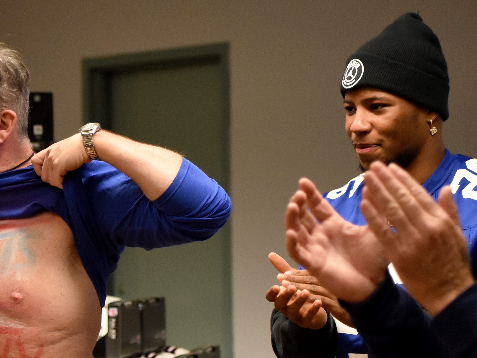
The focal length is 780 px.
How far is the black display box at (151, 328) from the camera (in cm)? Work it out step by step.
Edge pixels: (151, 297), (155, 350)
Physical span ~ 24.9 cm
Span in pixels = sqrt((155 - 151)**2 + (350 - 297)**2) = 53 px
Distance = focal length * physical span / span in pixels = 780 * 24.9 / 53 = 366.5 cm
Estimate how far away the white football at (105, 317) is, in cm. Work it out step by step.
Edge pixels: (114, 296), (100, 338)
Physical span ~ 20.2 cm
Span in pixels = sqrt((114 - 100)**2 + (338 - 296)**2) = 44 px
Distance = focal length * physical span / span in pixels = 780 * 20.2 / 44 = 358.1 cm
